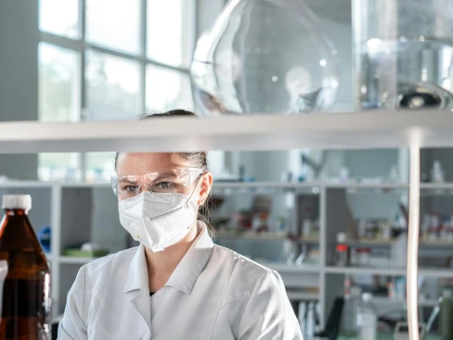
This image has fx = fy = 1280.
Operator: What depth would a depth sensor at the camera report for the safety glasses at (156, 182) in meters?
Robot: 2.23
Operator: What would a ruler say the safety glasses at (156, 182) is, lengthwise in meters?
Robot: 0.16
